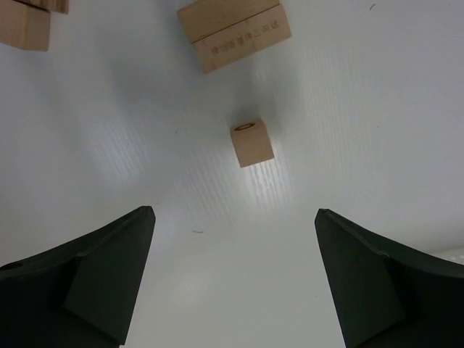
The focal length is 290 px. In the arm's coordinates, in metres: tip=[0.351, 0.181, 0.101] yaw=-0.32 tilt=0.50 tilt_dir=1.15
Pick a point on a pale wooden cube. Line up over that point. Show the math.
Pale wooden cube: at (25, 23)
Spot straight below the gripper: (225, 154)
Offset right in the picture ~ -0.138 m
Offset up in the picture ~ 0.105 m
Picture right, in the arm's axes = (cos(yaw), sin(yaw)) = (cos(-0.32), sin(-0.32)) = (0.949, -0.315)
Picture up, in the arm's axes = (-sin(yaw), cos(yaw)) = (0.315, 0.949)
Move = offset right * picture right + offset up * picture up = -0.138 * (0.949, -0.315) + 0.105 * (0.315, 0.949) = (-0.098, 0.143) m
Target = tip + move = (0.351, 0.181) + (-0.098, 0.143) = (0.253, 0.324) m
Distance to move = sqrt((-0.098)**2 + 0.143**2) = 0.173 m
Lined up to begin with (within 0.02 m)? 0.173 >= 0.02, so no
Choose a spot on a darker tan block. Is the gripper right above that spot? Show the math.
Darker tan block: at (250, 138)
Spot straight below the gripper: (225, 154)
Offset right in the picture ~ 0.020 m
Offset up in the picture ~ 0.022 m
Picture right, in the arm's axes = (cos(yaw), sin(yaw)) = (cos(-0.32), sin(-0.32)) = (0.949, -0.315)
Picture up, in the arm's axes = (-sin(yaw), cos(yaw)) = (0.315, 0.949)
Move = offset right * picture right + offset up * picture up = 0.020 * (0.949, -0.315) + 0.022 * (0.315, 0.949) = (0.026, 0.015) m
Target = tip + move = (0.351, 0.181) + (0.026, 0.015) = (0.377, 0.196) m
Distance to move = sqrt(0.026**2 + 0.015**2) = 0.030 m
Lined up (within 0.02 m)? 0.030 >= 0.02, so no
